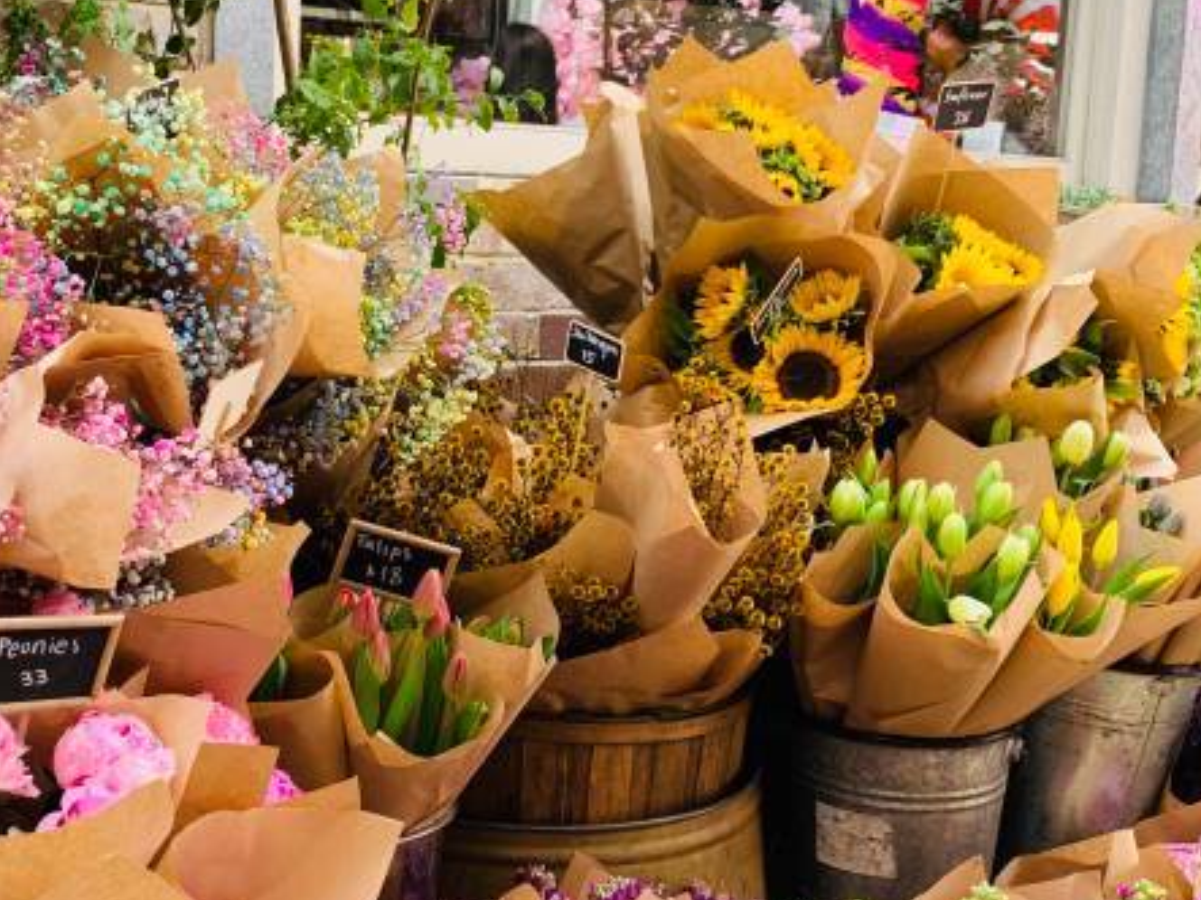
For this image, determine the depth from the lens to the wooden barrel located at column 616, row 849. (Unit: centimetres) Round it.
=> Around 256 cm.
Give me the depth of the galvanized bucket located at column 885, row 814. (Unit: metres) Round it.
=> Around 2.70 m.
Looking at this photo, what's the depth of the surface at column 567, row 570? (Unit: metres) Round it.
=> Around 2.54 m.
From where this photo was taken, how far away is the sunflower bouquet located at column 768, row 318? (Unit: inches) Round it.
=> Around 116 in.
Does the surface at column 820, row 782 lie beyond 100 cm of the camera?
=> Yes.
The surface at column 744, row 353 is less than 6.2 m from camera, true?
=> Yes.
